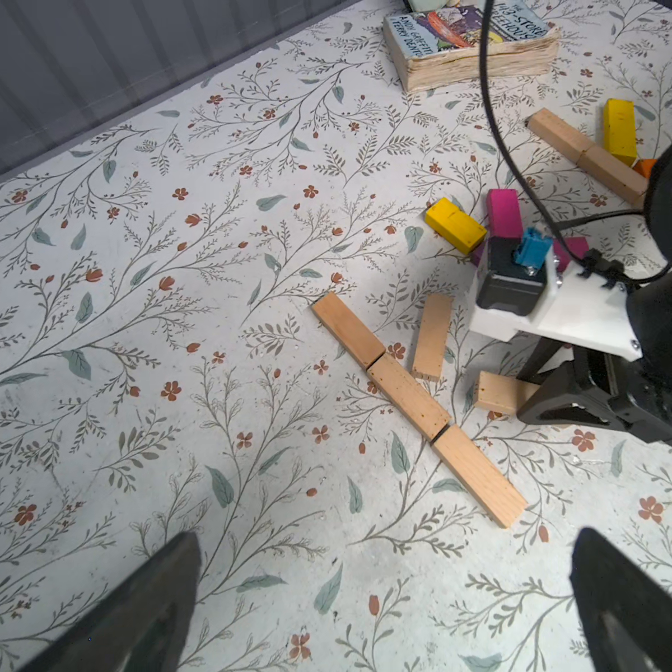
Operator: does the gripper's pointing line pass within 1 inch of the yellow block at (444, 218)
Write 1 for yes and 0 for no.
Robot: 0
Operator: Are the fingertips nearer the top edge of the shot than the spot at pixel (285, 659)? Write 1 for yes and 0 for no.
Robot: 1
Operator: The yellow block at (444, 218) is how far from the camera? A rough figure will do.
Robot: 15 inches
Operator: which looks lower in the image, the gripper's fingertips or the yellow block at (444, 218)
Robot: the gripper's fingertips
